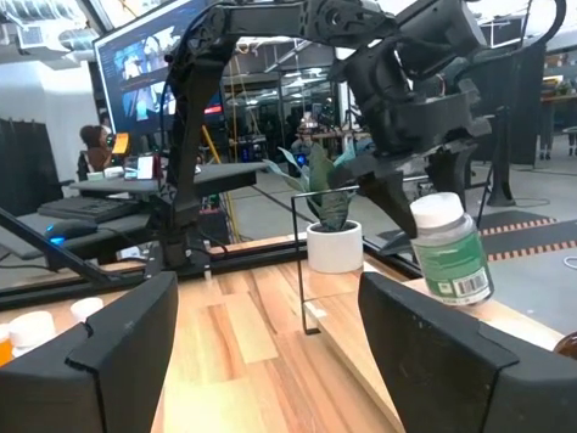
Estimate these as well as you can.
Question: In the camera image, does the green label at (453,263) fail to be on the gripper's right?
Answer: no

Question: Drag the green label at (453,263) horizontally toward the nearest side edge of the frame. Which of its sides is at the front, right or left?
Answer: right

Question: In photo terms, if a rope tied to the cap at (437,209) is pulled rightwards, does the cap at (437,209) move toward the centre or away from the centre?
Answer: away from the centre

